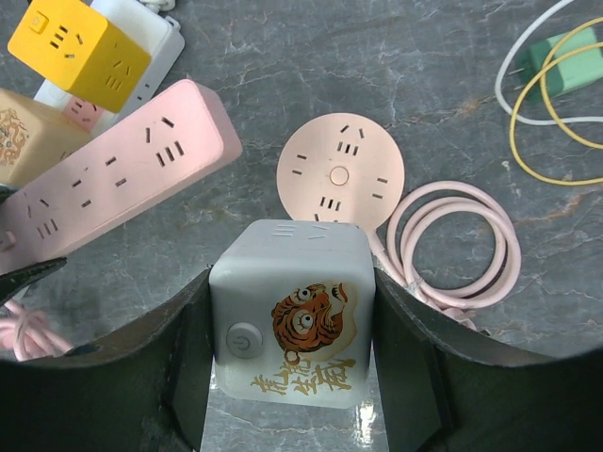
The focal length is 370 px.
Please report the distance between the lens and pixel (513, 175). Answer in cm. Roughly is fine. Approx. 30 centimetres.
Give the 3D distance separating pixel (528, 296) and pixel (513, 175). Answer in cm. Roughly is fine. Approx. 10 centimetres.
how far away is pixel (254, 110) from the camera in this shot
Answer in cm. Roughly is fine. Approx. 33 centimetres.
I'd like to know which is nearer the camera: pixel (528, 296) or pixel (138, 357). Pixel (138, 357).
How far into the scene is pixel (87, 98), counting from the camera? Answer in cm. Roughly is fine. Approx. 27 centimetres.
